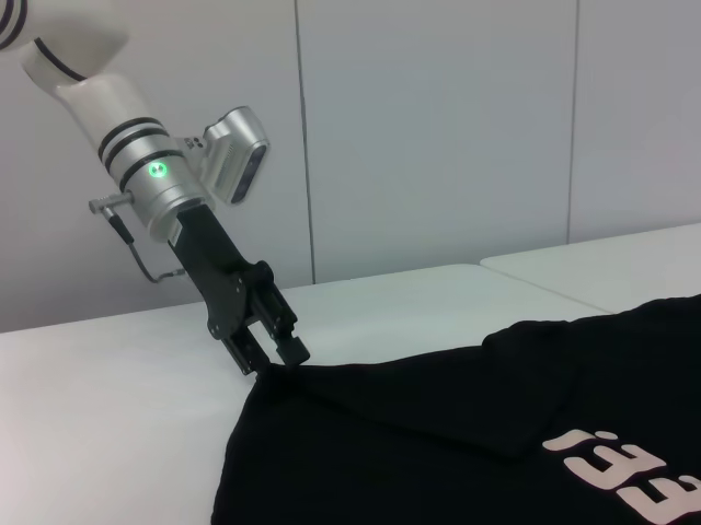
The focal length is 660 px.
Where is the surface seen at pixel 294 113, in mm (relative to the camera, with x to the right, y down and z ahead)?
(-78, -188, 827)

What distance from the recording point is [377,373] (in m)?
0.522

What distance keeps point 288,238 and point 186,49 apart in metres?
0.257

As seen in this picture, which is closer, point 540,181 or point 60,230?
point 60,230

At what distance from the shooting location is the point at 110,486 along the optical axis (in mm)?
406

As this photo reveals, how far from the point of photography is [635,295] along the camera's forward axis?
716mm

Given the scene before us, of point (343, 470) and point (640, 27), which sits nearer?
point (343, 470)

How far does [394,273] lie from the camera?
2.836 ft

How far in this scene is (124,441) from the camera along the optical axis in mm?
458

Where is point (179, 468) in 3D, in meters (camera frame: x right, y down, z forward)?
(-0.112, 0.129, 0.421)

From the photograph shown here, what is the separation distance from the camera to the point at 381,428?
17.29 inches

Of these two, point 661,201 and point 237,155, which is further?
point 661,201

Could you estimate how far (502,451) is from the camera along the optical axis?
0.406m

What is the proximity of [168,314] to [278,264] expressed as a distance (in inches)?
6.92

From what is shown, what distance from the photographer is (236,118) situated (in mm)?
535

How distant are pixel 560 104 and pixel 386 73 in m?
0.262

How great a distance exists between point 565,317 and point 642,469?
0.288 meters
